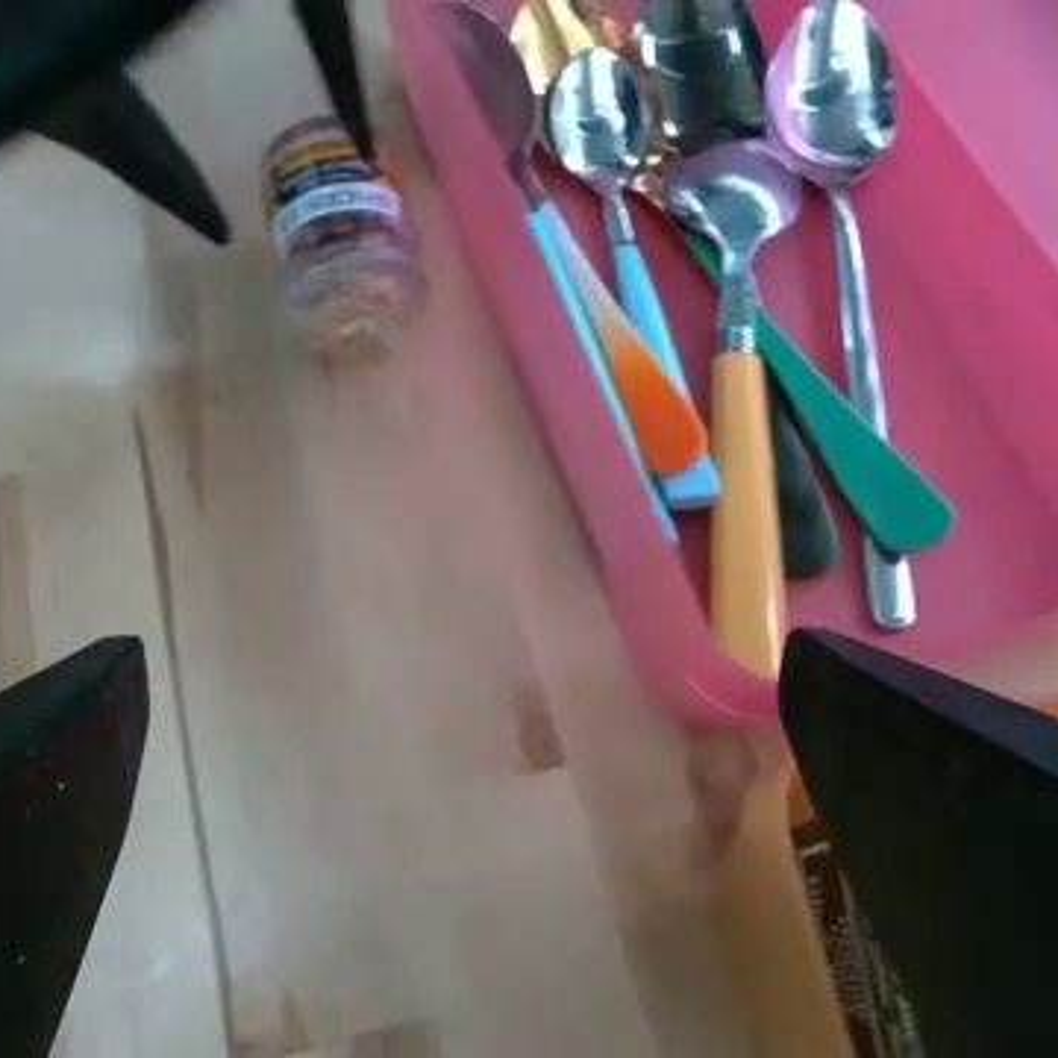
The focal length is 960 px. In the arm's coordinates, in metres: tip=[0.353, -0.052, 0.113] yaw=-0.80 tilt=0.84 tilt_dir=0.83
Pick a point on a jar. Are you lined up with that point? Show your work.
Jar: pixel (339, 216)
Going straight down, the gripper lands at: (481, 852)
Offset right in the picture ≈ -0.031 m
Offset up in the picture ≈ 0.150 m
Picture right, in the arm's axes = (cos(yaw), sin(yaw)) = (cos(-0.80), sin(-0.80)) = (0.697, -0.717)
Picture up, in the arm's axes = (-sin(yaw), cos(yaw)) = (0.717, 0.697)
Move = offset right × picture right + offset up × picture up = -0.031 × (0.697, -0.717) + 0.150 × (0.717, 0.697) = (0.086, 0.127) m
Goal = tip + move = (0.353, -0.052) + (0.086, 0.127) = (0.439, 0.075) m
Length of the move = √(0.086² + 0.127²) = 0.153 m
Lined up (within 0.02 m)? 0.153 ≥ 0.02, so no
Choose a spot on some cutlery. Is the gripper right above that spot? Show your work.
Cutlery: pixel (739, 257)
Going straight down, the gripper lands at: (481, 852)
Offset right in the picture ≈ 0.079 m
Offset up in the picture ≈ 0.159 m
Picture right, in the arm's axes = (cos(yaw), sin(yaw)) = (cos(-0.80), sin(-0.80)) = (0.697, -0.717)
Picture up, in the arm's axes = (-sin(yaw), cos(yaw)) = (0.717, 0.697)
Move = offset right × picture right + offset up × picture up = 0.079 × (0.697, -0.717) + 0.159 × (0.717, 0.697) = (0.169, 0.054) m
Goal = tip + move = (0.353, -0.052) + (0.169, 0.054) = (0.522, 0.002) m
Length of the move = √(0.169² + 0.054²) = 0.177 m
Lined up (within 0.02 m)? 0.177 ≥ 0.02, so no
